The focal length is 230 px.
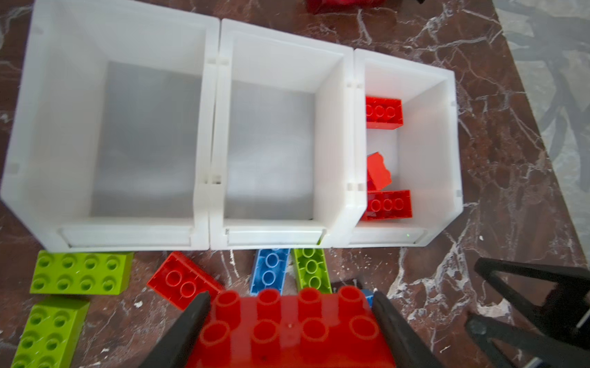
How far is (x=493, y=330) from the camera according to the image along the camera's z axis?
168 millimetres

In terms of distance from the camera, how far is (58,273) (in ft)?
0.628

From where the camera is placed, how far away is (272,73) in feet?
0.796

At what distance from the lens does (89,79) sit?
19.8cm

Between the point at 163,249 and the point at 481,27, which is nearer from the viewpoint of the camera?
the point at 163,249

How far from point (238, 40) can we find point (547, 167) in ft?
1.705

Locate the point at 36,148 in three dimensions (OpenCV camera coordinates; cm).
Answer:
(-17.1, -2.2, 15.0)

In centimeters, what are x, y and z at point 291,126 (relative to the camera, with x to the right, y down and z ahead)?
(-0.4, -6.4, 27.3)

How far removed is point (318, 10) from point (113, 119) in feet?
0.836

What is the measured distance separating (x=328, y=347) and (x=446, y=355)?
34.3cm

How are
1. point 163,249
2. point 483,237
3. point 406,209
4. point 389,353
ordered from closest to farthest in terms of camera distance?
point 389,353
point 163,249
point 406,209
point 483,237

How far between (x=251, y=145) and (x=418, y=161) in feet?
0.649

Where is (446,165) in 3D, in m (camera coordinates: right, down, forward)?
(0.158, -0.019, 0.244)

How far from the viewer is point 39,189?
0.511ft

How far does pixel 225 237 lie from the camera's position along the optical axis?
0.204 metres

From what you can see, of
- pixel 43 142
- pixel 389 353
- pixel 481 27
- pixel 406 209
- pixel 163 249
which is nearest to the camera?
pixel 389 353

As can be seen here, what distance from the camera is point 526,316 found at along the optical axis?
0.763 ft

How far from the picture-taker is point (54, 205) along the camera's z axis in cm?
17.0

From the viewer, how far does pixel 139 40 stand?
0.196 meters

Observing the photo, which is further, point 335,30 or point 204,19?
point 335,30

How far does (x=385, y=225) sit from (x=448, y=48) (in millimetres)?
295

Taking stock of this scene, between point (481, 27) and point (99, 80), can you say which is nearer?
point (99, 80)

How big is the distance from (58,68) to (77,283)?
0.523 feet
